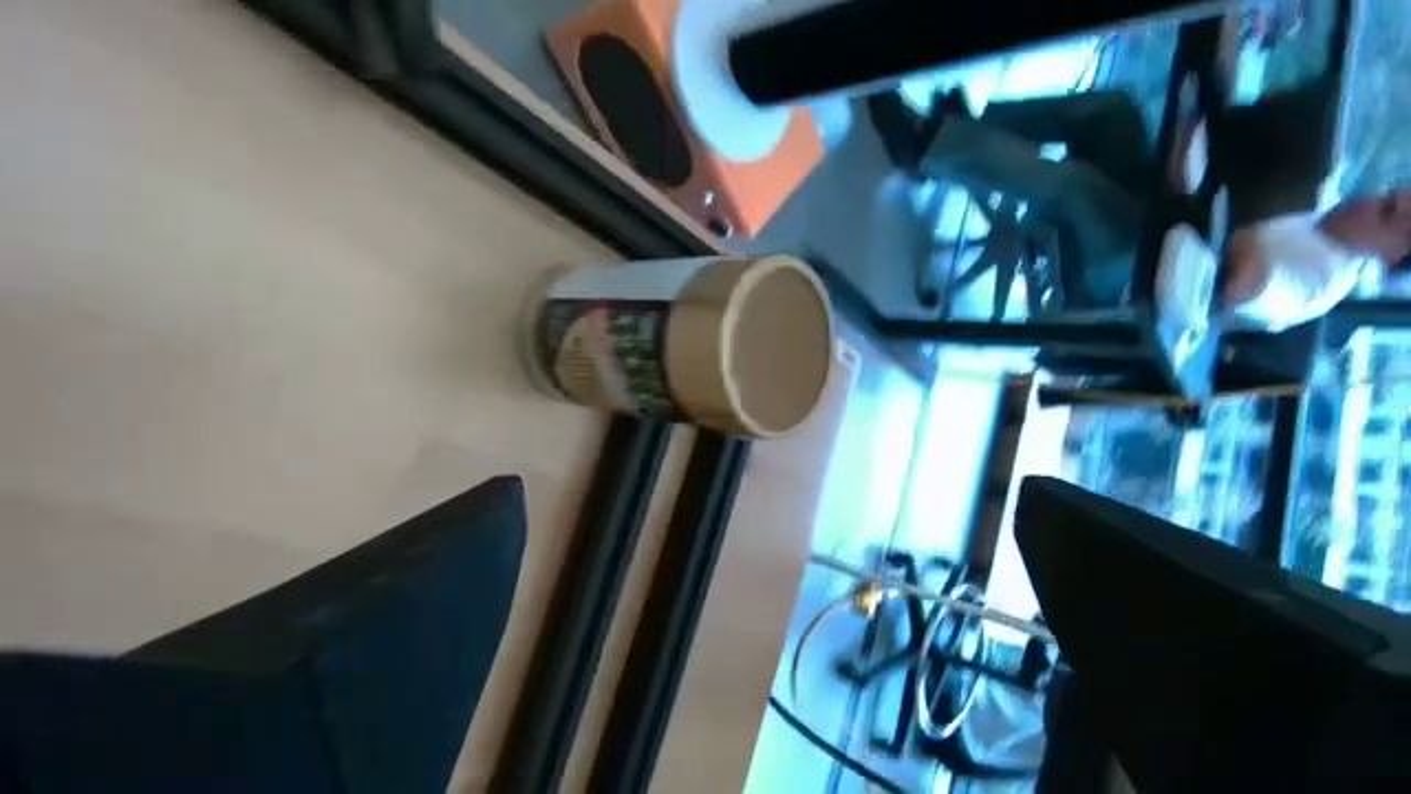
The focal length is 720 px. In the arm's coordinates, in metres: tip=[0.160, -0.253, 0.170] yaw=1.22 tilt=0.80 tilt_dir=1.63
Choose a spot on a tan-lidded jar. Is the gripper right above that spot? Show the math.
Tan-lidded jar: pixel (684, 340)
Spot straight below the gripper: (355, 423)
Offset right in the image ≈ 0.067 m
Offset up in the image ≈ 0.028 m
Image right, in the arm's axes = (cos(yaw), sin(yaw)) = (cos(1.22), sin(1.22)) = (0.344, 0.939)
Image up, in the arm's axes = (-sin(yaw), cos(yaw)) = (-0.939, 0.344)
Move = offset right × image right + offset up × image up = 0.067 × (0.344, 0.939) + 0.028 × (-0.939, 0.344) = (-0.003, 0.073) m
Target = tip + move = (0.160, -0.253) + (-0.003, 0.073) = (0.157, -0.180) m
Distance to move = √((-0.003)² + 0.073²) = 0.073 m
Lined up (within 0.02 m)? 0.073 ≥ 0.02, so no
